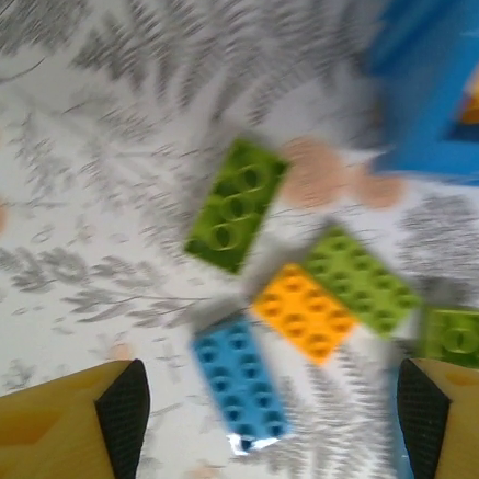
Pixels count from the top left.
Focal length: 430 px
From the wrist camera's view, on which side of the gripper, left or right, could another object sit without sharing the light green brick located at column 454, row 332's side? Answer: Left.
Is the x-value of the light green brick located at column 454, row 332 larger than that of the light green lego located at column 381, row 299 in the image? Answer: Yes.
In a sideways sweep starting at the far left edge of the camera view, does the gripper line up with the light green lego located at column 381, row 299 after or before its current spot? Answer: After.
